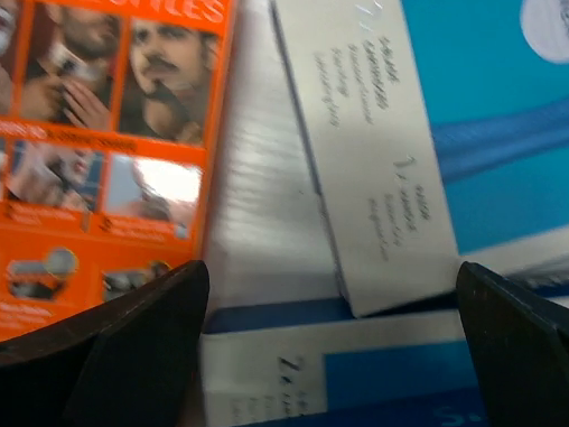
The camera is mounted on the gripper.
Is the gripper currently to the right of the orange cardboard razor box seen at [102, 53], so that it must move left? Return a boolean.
True
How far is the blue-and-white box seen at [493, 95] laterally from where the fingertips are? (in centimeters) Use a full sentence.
With respect to the gripper tips, the lateral displacement of the blue-and-white box seen at [493, 95] is 5.7 centimeters to the right.
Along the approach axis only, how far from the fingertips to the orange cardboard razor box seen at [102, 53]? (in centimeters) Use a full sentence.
The approach-axis offset between the TCP and the orange cardboard razor box seen at [102, 53] is 5.4 centimeters.
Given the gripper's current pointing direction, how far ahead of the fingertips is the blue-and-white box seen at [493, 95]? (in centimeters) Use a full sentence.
Along where the gripper points, the separation between its tips and the blue-and-white box seen at [493, 95] is 4.3 centimeters.
